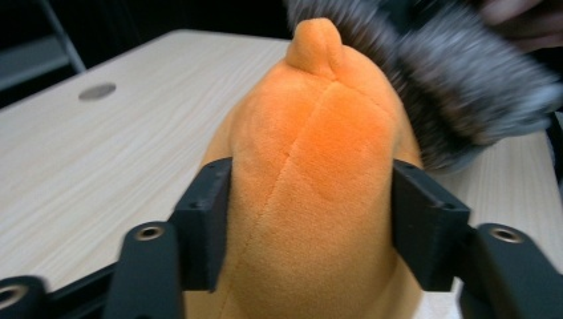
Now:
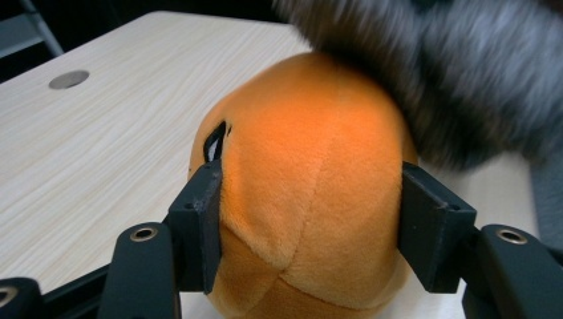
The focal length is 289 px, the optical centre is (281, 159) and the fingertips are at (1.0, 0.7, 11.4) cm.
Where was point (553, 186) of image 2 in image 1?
out of view
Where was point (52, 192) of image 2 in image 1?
[81, 194]
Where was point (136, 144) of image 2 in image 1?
[160, 151]
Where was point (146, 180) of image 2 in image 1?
[171, 184]
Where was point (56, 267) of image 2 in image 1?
[82, 267]
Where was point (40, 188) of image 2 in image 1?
[69, 190]
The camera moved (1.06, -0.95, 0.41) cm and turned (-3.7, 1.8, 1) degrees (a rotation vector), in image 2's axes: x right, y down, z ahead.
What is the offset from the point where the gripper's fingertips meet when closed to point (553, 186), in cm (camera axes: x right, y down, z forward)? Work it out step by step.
Match in image 1: out of view, so can't triangulate
Depth by eye ≈ 21.7 cm
Right of the camera ≈ 20.6 cm
Down from the camera ≈ 2.0 cm
From the fingertips = (right, down, depth) − fingertips = (20.6, 2.0, 21.7) − (1.0, 0.7, 11.4) = (19.6, 1.3, 10.3) cm
Would the fingertips close on that exact spot? no
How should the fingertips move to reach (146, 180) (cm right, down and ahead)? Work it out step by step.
Match in image 1: (171, 184)
Lens distortion: small
Without the rotation = (171, 184) rotated by (3.7, -1.8, -1) degrees = (161, 167)
Parallax in x = 161 − 146 = 15 px
Pixels from centre = 161 − 281 = -120 px
Depth = (focal length × move right − pixels from centre × move ahead) ÷ parallax = (289 × 1.06 − (-120) × 0.41) ÷ 15 = (306.34 − (-49.2)) ÷ 15 = 355.54 ÷ 15 = 23.7 cm
Right of the camera = (x − centre x) × depth ÷ focal length = (146 − 281) × 23.7 ÷ 289 = -11.1 cm
Down from the camera = (y − centre y) × depth ÷ focal length = (180 − 159) × 23.7 ÷ 289 = 1.7 cm
From the fingertips = (right, down, depth) − fingertips = (-11.1, 1.7, 23.7) − (1.0, 0.7, 11.4) = (-12.1, 1.0, 12.3) cm
Would the fingertips close on that exact spot? no
